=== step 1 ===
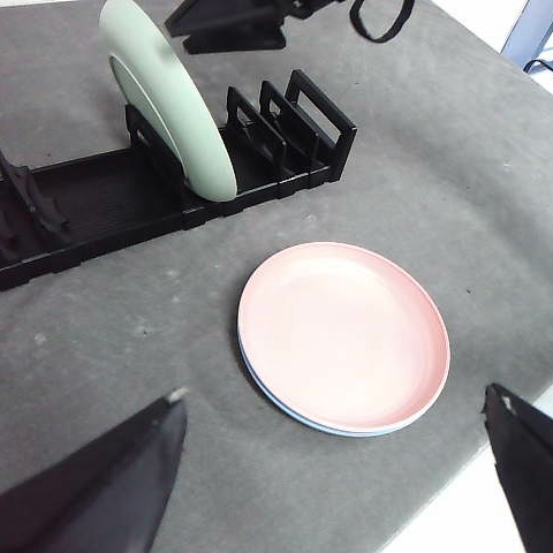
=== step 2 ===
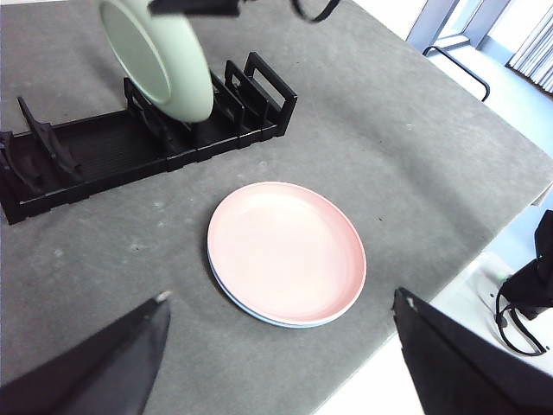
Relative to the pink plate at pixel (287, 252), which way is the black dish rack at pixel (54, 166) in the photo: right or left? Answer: left
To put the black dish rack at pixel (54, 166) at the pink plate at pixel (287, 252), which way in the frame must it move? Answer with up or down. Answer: down
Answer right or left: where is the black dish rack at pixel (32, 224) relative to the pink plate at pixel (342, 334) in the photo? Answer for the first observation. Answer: left
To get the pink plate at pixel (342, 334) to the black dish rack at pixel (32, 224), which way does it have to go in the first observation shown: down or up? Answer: up
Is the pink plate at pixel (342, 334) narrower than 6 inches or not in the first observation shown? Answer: no
